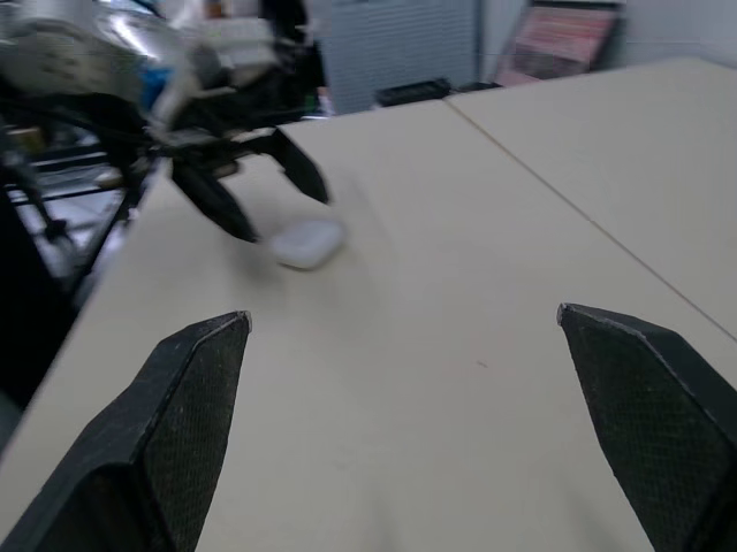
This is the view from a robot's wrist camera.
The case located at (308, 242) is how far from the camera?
14 in

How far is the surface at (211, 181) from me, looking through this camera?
12 in

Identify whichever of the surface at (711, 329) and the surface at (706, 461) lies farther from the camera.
The surface at (711, 329)

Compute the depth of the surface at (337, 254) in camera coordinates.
14 in

